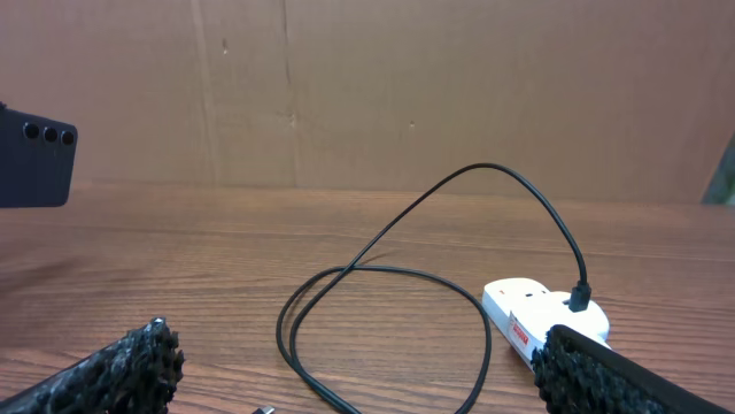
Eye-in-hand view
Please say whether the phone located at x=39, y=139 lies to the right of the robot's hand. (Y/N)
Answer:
N
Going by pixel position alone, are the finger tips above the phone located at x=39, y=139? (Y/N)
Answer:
N
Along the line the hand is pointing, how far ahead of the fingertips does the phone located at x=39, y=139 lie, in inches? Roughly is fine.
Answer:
10
